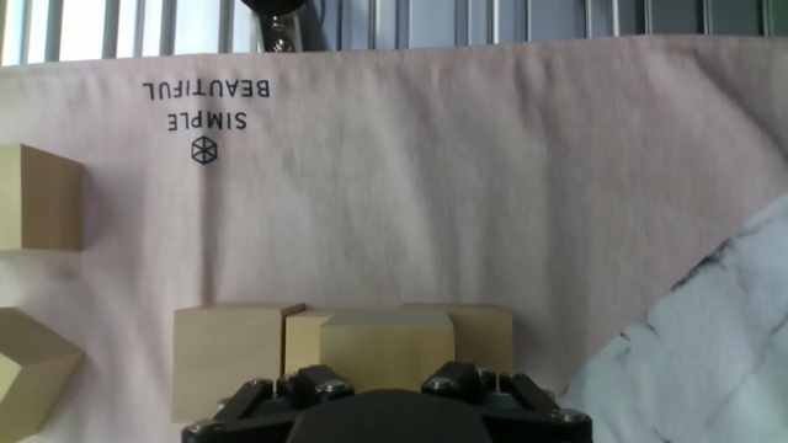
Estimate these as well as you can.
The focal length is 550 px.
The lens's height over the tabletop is 361 mm.
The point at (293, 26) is 23 mm above the tabletop.
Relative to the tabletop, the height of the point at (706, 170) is 0 mm.
